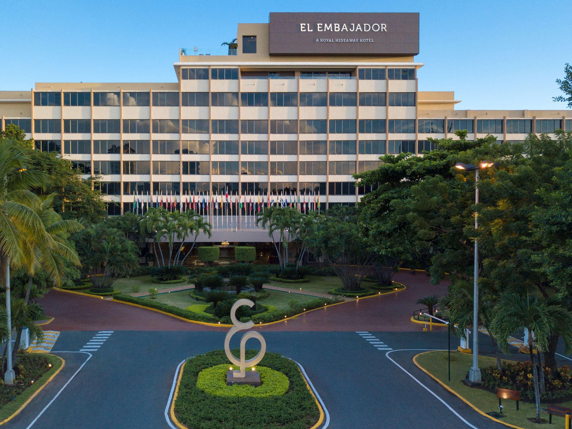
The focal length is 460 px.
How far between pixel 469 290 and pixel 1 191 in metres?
19.8

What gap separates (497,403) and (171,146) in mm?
59499

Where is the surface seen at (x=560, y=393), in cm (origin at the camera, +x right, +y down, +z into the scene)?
(1068, 699, 1837)

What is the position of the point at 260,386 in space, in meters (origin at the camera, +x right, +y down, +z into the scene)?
(-1.05, 6.94, 18.58)

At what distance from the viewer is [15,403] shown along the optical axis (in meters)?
17.0

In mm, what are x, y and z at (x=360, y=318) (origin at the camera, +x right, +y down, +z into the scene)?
(5341, 7506, 33491)

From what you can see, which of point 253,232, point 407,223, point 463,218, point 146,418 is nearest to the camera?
point 146,418

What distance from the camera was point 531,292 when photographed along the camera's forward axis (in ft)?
66.5

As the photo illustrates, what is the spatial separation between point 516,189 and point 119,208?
6130 centimetres

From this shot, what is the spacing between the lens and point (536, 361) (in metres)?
21.8

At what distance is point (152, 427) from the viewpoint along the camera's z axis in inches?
595

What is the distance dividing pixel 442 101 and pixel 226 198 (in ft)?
129

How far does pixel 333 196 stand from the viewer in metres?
70.4

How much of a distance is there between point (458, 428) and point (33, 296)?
838 inches

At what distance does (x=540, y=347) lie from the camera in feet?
52.3

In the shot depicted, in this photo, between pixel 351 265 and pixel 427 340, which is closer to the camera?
pixel 427 340

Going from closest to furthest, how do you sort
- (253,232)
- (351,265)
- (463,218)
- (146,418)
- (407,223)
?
1. (146,418)
2. (463,218)
3. (407,223)
4. (351,265)
5. (253,232)

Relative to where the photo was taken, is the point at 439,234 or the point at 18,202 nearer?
the point at 18,202

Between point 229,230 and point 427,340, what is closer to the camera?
point 427,340

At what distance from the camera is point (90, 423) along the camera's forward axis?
15343 millimetres

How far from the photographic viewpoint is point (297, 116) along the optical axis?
69.5 metres

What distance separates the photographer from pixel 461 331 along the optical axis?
801 inches

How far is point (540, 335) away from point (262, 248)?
5352 centimetres
